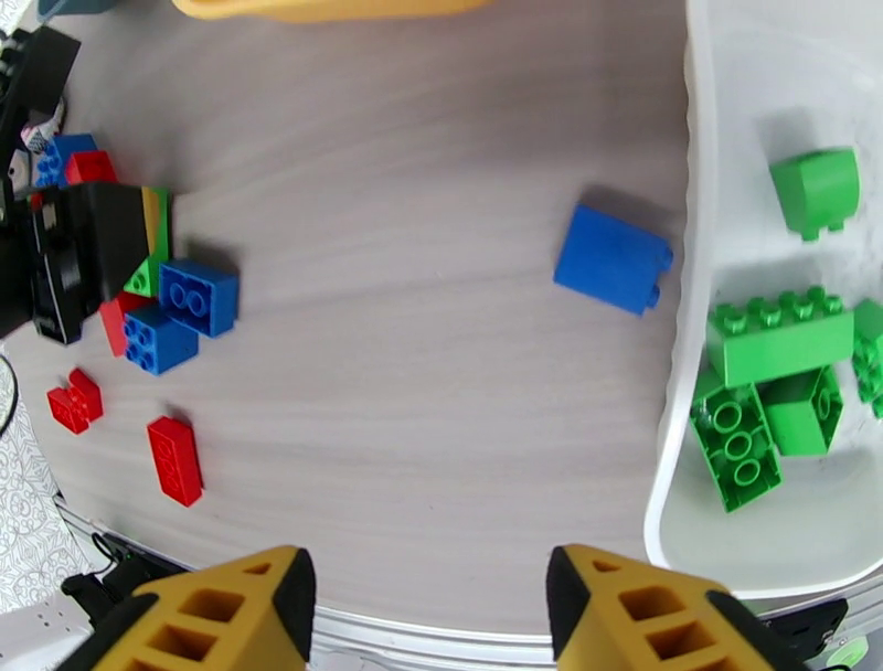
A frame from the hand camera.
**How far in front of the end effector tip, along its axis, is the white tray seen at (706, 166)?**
Approximately 5.1 centimeters.

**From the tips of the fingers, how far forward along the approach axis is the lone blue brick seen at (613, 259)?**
9.9 centimeters more.

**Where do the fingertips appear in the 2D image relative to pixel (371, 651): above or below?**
The fingertips appear above pixel (371, 651) in the 2D image.

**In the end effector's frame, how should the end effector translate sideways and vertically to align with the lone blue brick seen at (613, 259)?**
Move the gripper 6.2 centimeters right and 3.7 centimeters up.

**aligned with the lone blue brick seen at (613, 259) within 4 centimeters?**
No.

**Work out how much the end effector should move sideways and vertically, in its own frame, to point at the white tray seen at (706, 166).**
The alignment correction needed for the white tray seen at (706, 166) in the gripper's frame is 6.7 centimeters right and 7.9 centimeters up.

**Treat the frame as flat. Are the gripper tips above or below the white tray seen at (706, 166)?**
The gripper tips appear below the white tray seen at (706, 166) in the frame.

